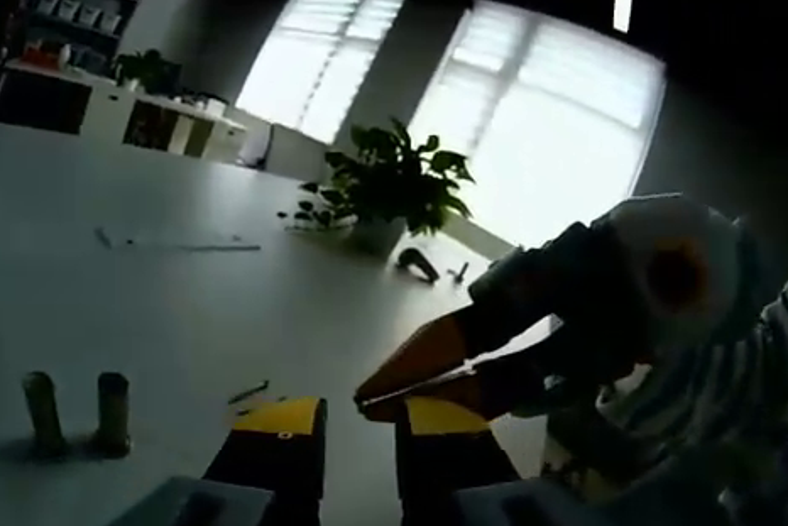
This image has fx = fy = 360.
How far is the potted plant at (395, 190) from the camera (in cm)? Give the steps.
Actual size ≈ 36.4 cm
Edge pixels: (327, 159), (447, 214)
Size in the image = √((447 - 327)² + (214 - 159)²) = 132 px
Distance from the camera = focal length × actual size / size in the image = 360 × 36.4 / 132 = 99.3 cm
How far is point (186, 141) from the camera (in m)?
3.188
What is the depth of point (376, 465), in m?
0.274
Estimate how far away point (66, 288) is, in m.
0.278
